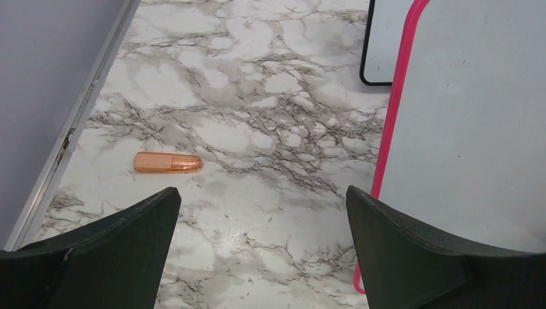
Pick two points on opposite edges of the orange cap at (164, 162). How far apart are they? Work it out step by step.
Physical size ≈ 8.6 cm
Endpoints: (133, 162), (201, 162)
Apparent size = 201 - 133 = 68 px
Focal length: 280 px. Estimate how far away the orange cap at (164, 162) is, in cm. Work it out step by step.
Distance from the camera = focal length * physical size / apparent size = 280 * 8.6 / 68 = 35.4 cm
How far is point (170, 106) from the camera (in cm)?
40.6
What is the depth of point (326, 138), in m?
0.404
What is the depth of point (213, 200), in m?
0.359
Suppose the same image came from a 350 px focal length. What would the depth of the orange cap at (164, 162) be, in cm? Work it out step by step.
Distance from the camera = focal length * physical size / apparent size = 350 * 8.6 / 68 = 44.3 cm
